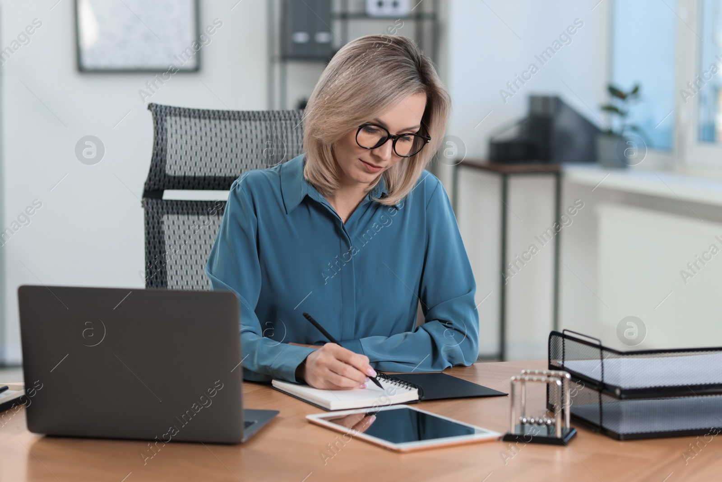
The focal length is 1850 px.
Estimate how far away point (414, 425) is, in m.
2.888
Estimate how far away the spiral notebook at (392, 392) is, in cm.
306.8
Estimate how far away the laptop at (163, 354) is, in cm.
281.5
